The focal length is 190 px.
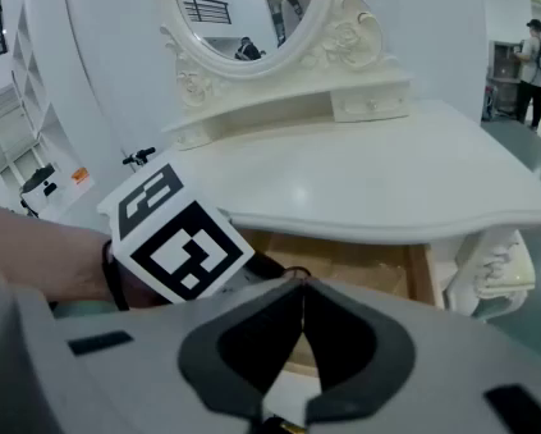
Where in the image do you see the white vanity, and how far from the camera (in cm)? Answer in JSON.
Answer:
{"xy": [381, 170], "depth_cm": 21.8}

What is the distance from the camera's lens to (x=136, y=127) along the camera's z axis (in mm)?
861

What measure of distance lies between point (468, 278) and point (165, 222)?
404 mm

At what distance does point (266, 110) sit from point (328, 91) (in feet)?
0.766

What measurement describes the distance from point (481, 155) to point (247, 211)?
0.337m

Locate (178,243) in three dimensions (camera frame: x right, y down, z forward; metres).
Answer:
(-0.057, 0.017, 0.118)

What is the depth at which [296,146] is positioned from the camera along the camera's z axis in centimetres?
35.7

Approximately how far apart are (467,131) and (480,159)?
106 mm

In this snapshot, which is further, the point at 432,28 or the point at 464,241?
the point at 432,28

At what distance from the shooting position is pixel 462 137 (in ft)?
0.656

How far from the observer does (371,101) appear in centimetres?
30.9

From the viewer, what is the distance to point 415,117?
0.299 metres

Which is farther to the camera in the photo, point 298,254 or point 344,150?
point 298,254

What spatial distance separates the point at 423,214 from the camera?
0.491 feet

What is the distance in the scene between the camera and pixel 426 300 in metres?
0.169

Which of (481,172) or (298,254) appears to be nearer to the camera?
(481,172)

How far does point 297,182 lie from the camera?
10.39 inches

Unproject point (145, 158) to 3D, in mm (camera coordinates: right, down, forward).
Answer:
(-644, -271, 889)
